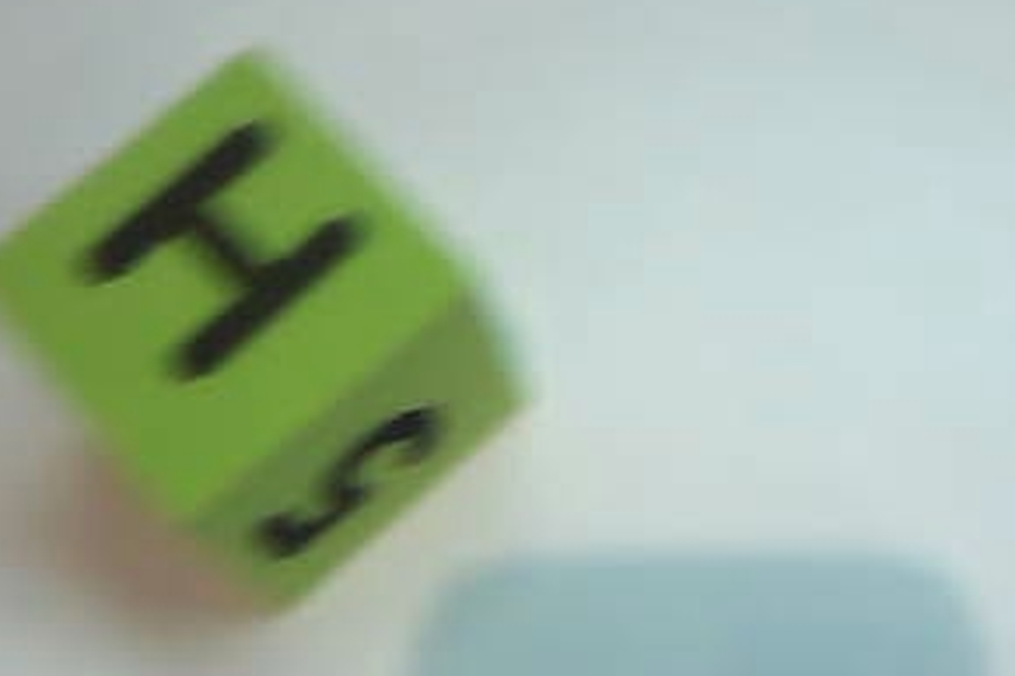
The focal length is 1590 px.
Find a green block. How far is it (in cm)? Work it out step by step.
Location: (260, 330)
Opposite edges: (115, 157), (406, 503)
Apparent size = √((406 - 115)² + (503 - 157)²) = 452 px
Real size ≈ 6.5 cm
Depth = focal length × real size / apparent size = 1590 × 6.5 / 452 = 22.9 cm
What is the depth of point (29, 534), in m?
0.261
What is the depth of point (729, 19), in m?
0.282
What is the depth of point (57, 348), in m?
0.215
